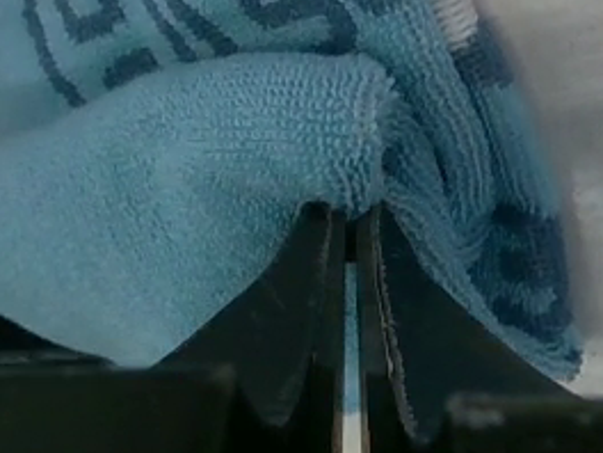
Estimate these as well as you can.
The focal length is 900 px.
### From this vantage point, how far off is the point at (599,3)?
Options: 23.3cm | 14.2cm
14.2cm

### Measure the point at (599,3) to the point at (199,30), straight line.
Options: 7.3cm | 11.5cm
7.3cm

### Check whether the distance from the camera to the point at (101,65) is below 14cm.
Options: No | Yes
No

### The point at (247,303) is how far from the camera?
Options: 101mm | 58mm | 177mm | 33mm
101mm

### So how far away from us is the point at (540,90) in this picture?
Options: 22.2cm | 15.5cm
15.5cm

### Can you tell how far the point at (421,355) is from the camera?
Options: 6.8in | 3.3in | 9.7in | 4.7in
3.3in

